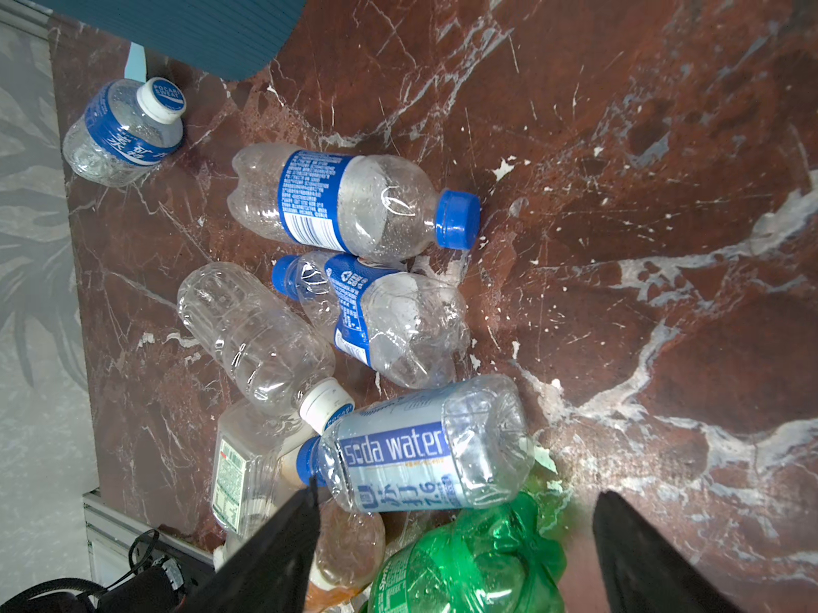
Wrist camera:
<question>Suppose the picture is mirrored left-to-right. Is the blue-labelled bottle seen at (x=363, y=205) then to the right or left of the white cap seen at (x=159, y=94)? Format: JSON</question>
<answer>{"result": "left"}</answer>
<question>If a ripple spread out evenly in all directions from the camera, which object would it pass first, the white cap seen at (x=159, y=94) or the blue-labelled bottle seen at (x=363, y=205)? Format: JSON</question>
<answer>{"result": "the blue-labelled bottle"}</answer>
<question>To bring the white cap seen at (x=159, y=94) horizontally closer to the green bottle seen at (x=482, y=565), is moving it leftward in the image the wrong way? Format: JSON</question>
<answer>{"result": "yes"}</answer>
